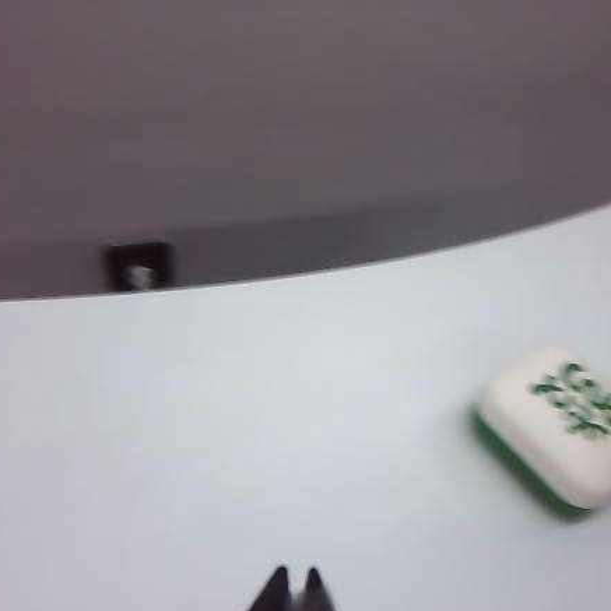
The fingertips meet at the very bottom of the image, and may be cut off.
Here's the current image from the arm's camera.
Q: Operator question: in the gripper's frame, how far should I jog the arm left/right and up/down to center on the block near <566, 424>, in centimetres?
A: right: 13.9 centimetres, down: 16.1 centimetres
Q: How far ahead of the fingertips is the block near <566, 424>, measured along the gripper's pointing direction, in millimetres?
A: 259 millimetres
